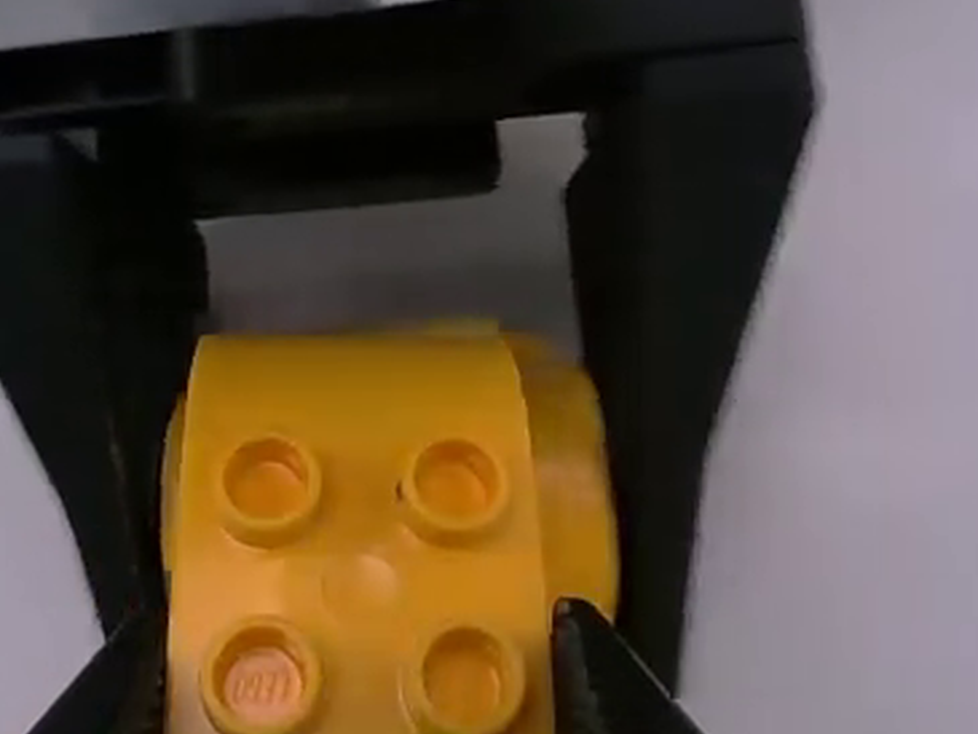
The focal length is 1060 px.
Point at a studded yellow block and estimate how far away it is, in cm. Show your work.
Position in the image: (387, 504)
Opposite edges: (170, 624), (547, 624)
Size in the image = 547 − 170 = 377 px
Physical size ≈ 3.2 cm
Distance = focal length × physical size ÷ size in the image = 1060 × 3.2 ÷ 377 = 9.0 cm
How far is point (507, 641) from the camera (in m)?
0.086
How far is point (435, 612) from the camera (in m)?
0.090
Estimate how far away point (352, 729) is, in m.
0.086
